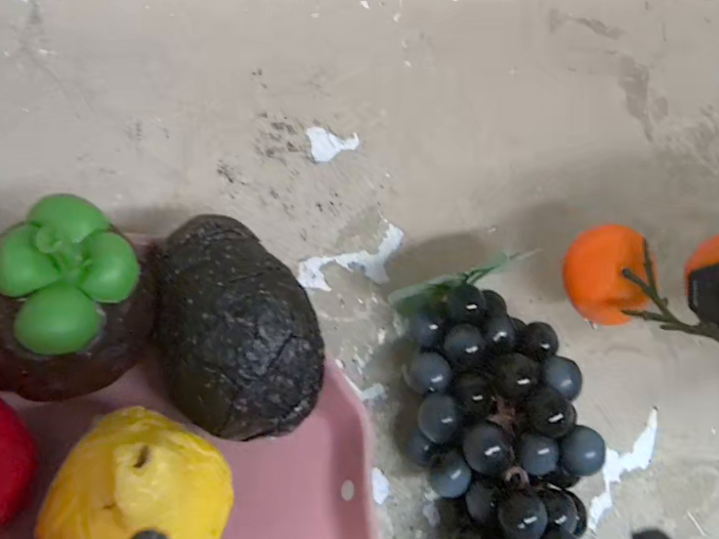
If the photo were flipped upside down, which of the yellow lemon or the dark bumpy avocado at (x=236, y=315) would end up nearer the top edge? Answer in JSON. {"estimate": "the yellow lemon"}
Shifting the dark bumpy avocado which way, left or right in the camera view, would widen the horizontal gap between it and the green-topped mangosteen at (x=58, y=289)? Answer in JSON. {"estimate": "right"}
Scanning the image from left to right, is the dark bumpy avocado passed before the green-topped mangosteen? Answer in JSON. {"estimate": "no"}
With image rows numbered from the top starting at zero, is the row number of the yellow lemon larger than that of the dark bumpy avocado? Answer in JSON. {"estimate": "yes"}
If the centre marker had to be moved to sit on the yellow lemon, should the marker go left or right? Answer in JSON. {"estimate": "left"}
